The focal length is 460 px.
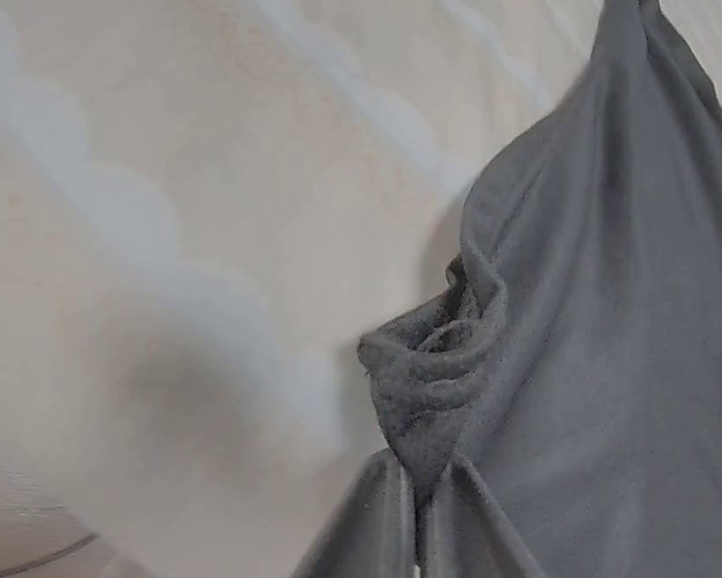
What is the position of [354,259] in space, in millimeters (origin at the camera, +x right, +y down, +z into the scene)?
(-2, -7, 115)

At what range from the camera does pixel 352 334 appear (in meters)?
0.109

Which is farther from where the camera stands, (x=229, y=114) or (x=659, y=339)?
(x=659, y=339)

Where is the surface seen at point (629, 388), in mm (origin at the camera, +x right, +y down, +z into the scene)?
(97, 39, 151)

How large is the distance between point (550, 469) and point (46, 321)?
13.3 centimetres

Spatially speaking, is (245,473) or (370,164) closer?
(245,473)

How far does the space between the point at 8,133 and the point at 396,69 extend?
111 millimetres

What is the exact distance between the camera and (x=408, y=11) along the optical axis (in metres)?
0.147

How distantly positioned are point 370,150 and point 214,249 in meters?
0.053

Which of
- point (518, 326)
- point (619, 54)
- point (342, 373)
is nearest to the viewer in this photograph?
point (342, 373)

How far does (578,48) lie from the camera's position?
0.655 ft

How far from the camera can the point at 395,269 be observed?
120 mm

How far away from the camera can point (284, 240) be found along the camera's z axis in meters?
0.108

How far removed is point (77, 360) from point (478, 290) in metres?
0.091

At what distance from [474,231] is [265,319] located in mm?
65

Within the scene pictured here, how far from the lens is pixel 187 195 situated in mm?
99

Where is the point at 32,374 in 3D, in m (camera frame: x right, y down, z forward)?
(-0.064, 0.018, 0.079)

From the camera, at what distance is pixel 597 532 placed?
13.0cm

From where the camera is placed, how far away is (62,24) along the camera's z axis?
0.089 m

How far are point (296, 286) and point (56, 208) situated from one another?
0.180ft

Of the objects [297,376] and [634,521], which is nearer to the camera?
[297,376]

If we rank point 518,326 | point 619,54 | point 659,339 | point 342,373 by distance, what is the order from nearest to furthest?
point 342,373 → point 518,326 → point 659,339 → point 619,54

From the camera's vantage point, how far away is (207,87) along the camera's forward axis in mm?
106
